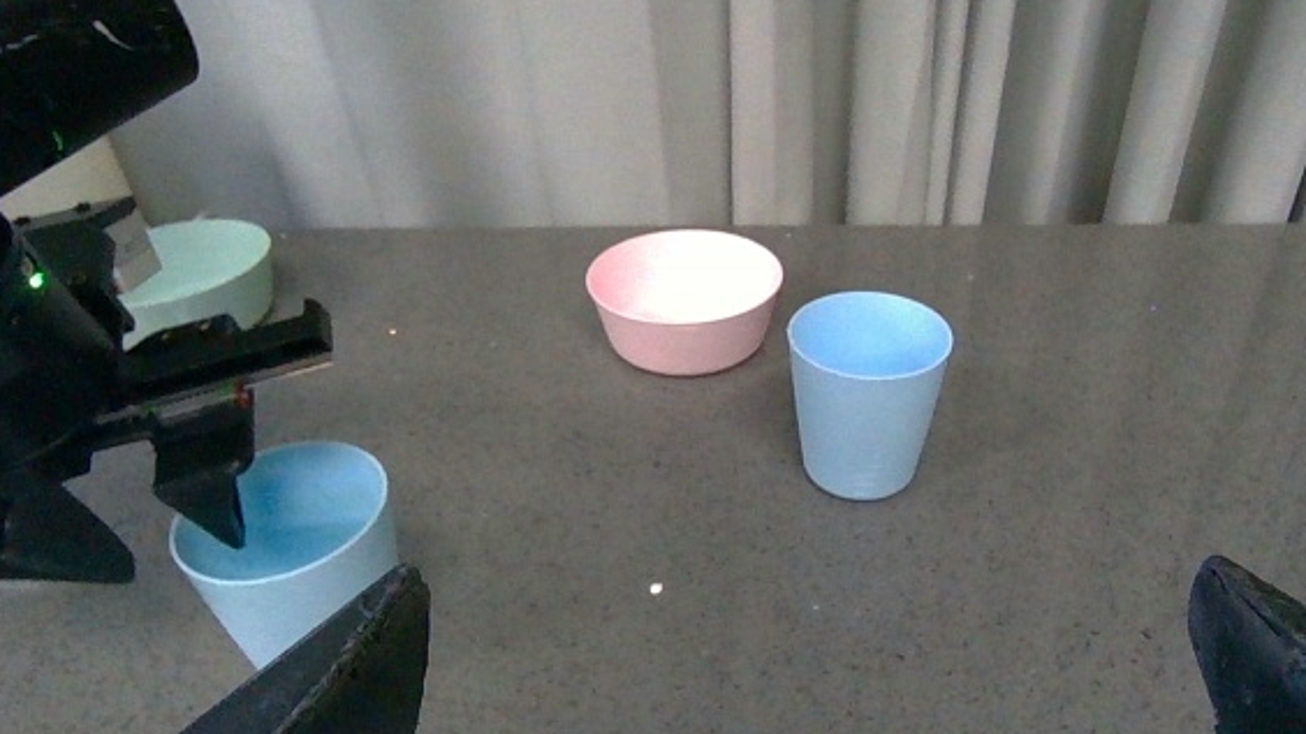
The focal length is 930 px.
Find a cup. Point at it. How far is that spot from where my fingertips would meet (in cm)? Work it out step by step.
Where the fingertips would meet: pixel (802, 586), depth ≈ 10.0 cm
Cup: pixel (871, 350), depth ≈ 47.8 cm
Ahead = object depth − fingertip depth = 47.8 − 10.0 = 37.8 cm
Right of the fingertips ≈ 6.5 cm
Down from the fingertips ≈ -3.7 cm
Distance = √(ahead² + right² + down²) = √(37.8² + 6.5² + (-3.7)²) = 38.5 cm
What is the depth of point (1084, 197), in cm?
76.0
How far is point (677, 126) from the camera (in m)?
0.698
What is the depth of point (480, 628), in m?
0.396
